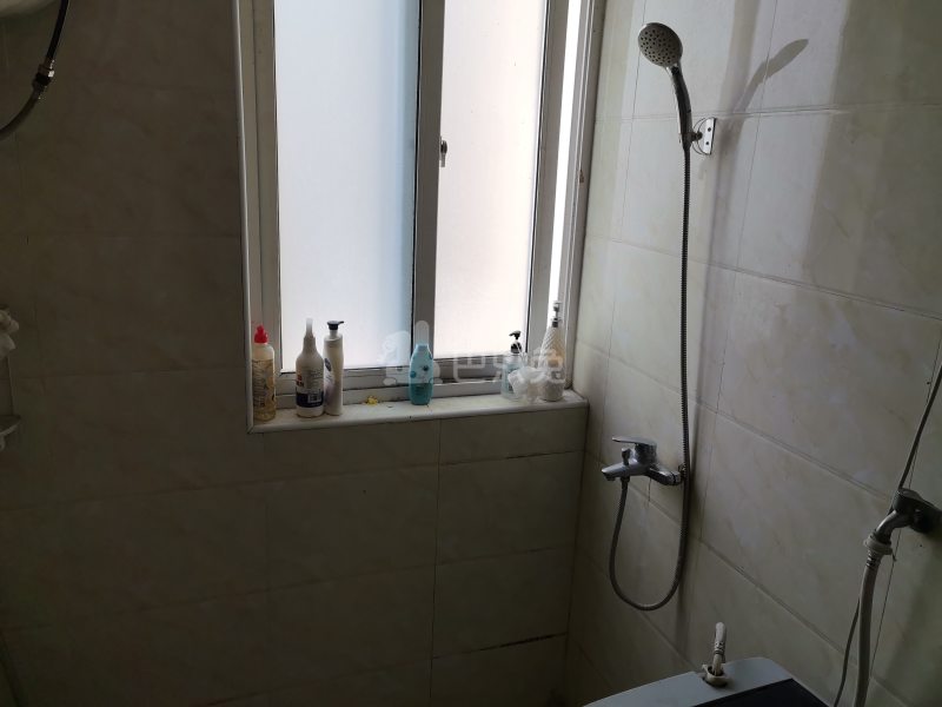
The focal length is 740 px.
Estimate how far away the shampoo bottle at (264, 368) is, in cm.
177.2
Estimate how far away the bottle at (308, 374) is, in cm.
183.1
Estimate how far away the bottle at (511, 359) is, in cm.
204.6
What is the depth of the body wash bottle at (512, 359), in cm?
204.6
